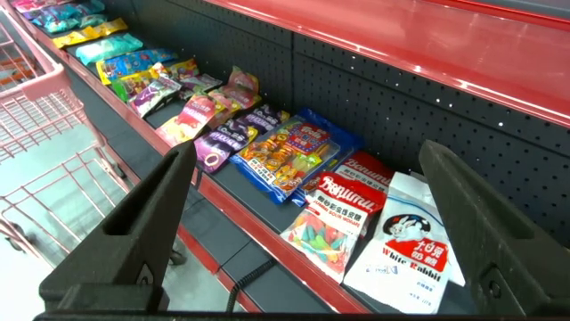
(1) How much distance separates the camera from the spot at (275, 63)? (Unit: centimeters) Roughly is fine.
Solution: 73 centimeters.
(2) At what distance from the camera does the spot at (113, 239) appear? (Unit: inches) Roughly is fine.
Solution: 3 inches.
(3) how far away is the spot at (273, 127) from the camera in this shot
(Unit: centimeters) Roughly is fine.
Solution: 69 centimeters.
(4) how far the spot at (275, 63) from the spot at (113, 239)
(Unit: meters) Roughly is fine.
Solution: 0.71 meters.
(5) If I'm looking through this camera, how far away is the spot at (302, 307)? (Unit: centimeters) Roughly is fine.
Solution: 81 centimeters.
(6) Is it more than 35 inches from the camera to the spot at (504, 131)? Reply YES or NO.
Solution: NO.
